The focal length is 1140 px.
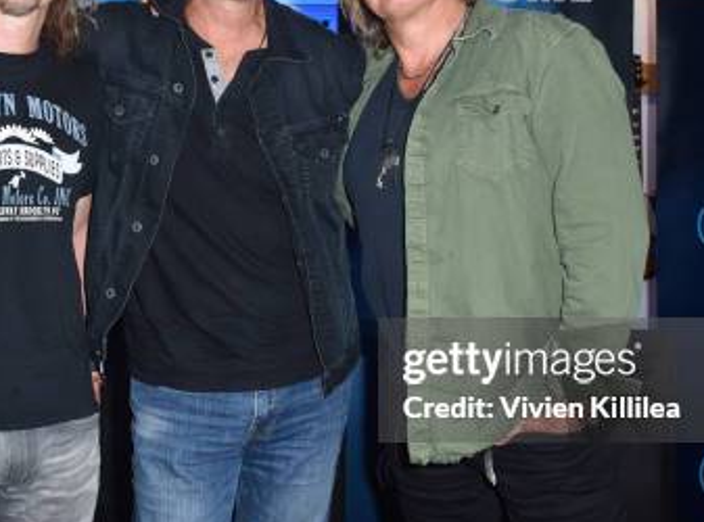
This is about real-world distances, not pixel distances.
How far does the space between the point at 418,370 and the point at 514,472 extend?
232 mm

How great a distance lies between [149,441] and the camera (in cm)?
193

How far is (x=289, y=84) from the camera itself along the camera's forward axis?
201 centimetres

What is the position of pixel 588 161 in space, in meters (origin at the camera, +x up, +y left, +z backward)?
(0.16, -0.38, -1.85)

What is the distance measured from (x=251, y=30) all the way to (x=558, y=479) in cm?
94

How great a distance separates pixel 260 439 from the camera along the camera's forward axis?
1983mm

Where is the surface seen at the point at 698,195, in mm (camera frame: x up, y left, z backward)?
(195, -1013, -3421)

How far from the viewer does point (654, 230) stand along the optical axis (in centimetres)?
348

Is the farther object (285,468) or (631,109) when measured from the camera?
(631,109)

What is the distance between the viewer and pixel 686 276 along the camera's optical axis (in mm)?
3432

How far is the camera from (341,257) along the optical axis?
2.05 m

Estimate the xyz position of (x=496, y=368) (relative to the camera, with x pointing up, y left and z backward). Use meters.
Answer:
(-0.18, -0.24, -1.96)

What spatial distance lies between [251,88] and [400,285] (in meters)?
0.43

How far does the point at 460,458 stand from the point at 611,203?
1.67ft

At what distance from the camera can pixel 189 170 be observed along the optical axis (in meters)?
1.90

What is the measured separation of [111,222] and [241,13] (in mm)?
438

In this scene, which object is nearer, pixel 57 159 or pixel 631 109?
pixel 57 159

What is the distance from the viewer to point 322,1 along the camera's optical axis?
409cm

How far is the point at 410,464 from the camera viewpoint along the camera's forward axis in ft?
6.70

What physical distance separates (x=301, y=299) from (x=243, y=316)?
0.12 metres

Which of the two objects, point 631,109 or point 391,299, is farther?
point 631,109
